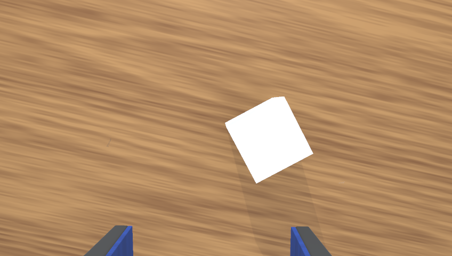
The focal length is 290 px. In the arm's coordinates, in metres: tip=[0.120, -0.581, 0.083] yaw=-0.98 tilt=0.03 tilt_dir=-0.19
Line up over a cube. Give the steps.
Cube: at (268, 138)
Going straight down, the gripper lands at: (213, 214)
Error right in the image ≈ 0.026 m
Error up in the image ≈ 0.048 m
Image right, in the arm's axes = (cos(yaw), sin(yaw)) = (cos(-0.98), sin(-0.98)) = (0.557, -0.830)
Image up, in the arm's axes = (-sin(yaw), cos(yaw)) = (0.830, 0.557)
Move = error right · image right + error up · image up = 0.026 · (0.557, -0.830) + 0.048 · (0.830, 0.557) = (0.054, 0.005) m
New position = tip + move = (0.120, -0.581) + (0.054, 0.005) = (0.174, -0.576) m
Length of the move = √(0.054² + 0.005²) = 0.054 m
Lined up before moving (within 0.02 m)? 0.054 ≥ 0.02, so no
